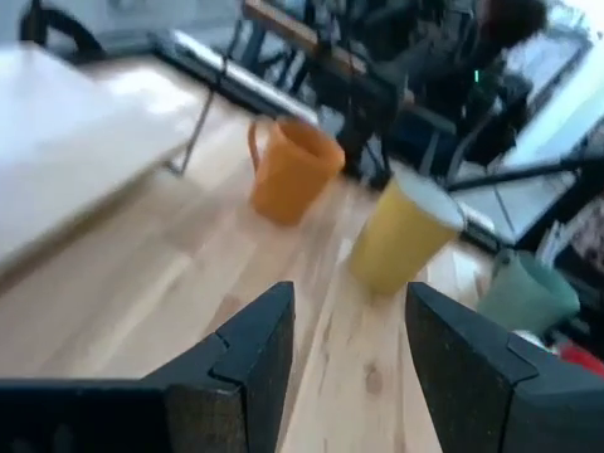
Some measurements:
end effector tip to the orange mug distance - 0.337 m
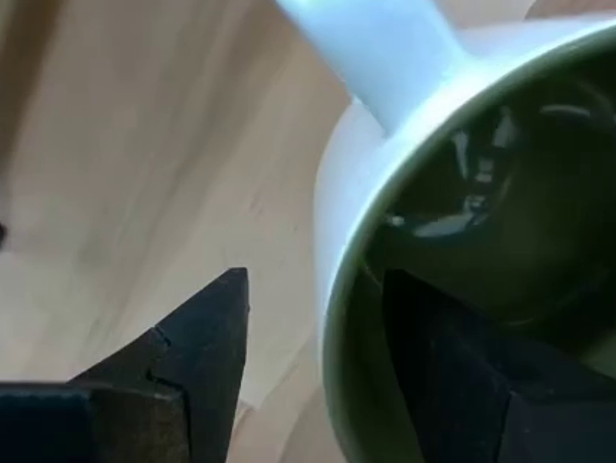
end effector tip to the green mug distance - 0.074 m
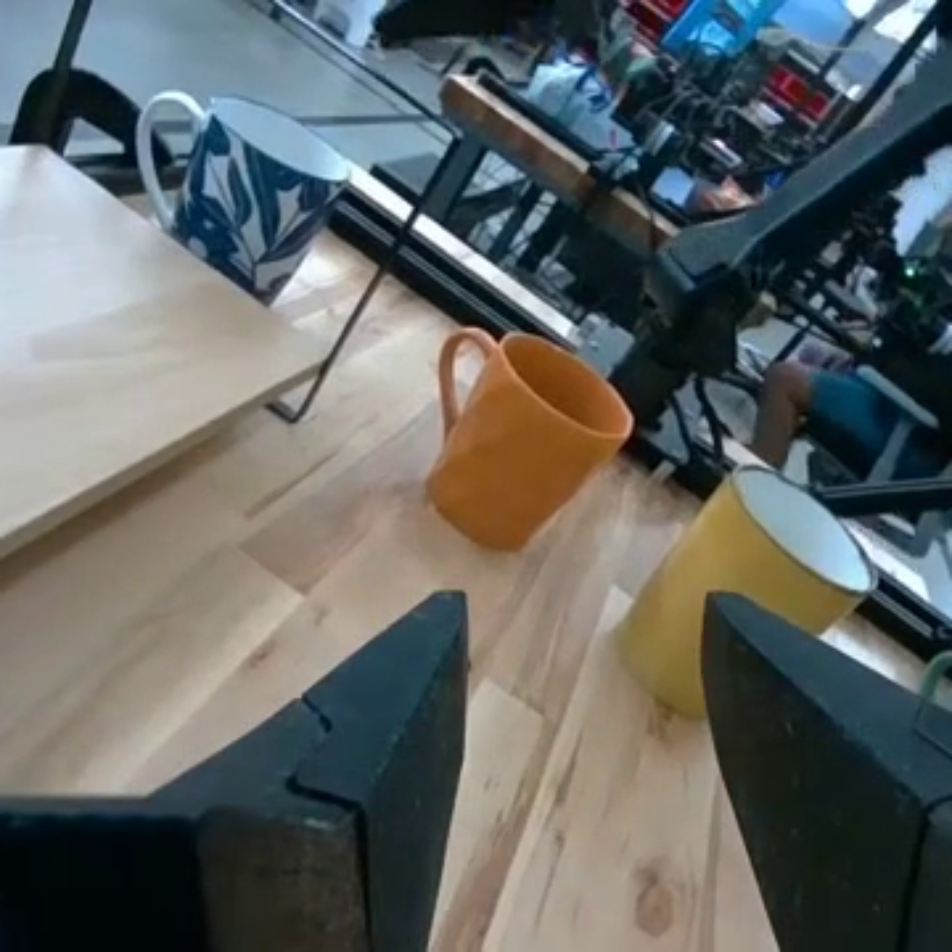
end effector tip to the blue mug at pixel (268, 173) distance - 0.422 m
